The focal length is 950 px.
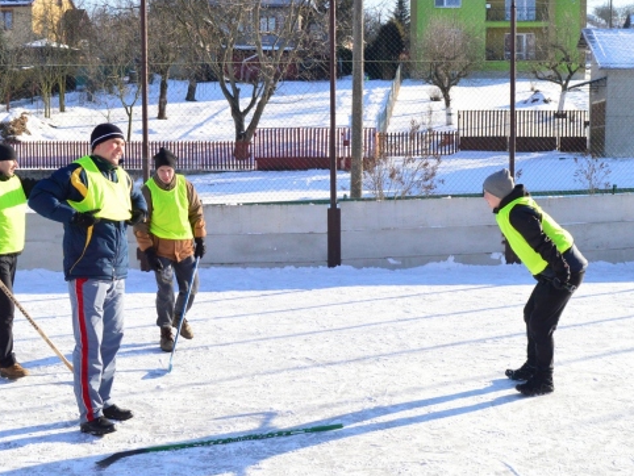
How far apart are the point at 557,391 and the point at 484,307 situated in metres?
3.10

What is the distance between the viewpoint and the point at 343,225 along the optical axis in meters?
11.5

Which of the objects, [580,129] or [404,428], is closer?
[404,428]

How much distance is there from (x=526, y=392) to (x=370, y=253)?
18.7 feet

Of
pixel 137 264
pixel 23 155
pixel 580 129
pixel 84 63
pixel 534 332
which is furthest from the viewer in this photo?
pixel 84 63

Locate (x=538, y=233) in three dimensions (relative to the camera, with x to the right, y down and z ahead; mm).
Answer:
(1367, -29, 5850)

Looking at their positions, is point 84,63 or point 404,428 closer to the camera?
point 404,428

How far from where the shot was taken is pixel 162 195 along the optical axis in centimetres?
739

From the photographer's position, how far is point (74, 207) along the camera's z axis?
5261mm

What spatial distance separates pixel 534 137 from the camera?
64.2ft

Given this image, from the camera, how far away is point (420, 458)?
4828 mm

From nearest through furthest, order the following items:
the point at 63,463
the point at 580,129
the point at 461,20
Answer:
the point at 63,463 < the point at 580,129 < the point at 461,20

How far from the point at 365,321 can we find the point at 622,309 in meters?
2.48

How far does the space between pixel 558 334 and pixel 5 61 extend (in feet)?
81.2

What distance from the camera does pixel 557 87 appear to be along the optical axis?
4196 cm

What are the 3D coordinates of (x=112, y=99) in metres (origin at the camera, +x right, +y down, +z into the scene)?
(-7.14, -4.85, 33.71)

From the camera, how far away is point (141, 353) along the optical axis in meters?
7.33

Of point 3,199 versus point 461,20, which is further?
point 461,20

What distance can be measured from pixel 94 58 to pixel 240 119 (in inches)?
362

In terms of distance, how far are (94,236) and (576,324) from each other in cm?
464

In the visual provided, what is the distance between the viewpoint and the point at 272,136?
69.6 ft

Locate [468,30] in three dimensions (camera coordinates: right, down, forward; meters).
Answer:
(5.64, -7.69, 35.39)

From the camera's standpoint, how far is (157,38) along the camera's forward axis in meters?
24.0
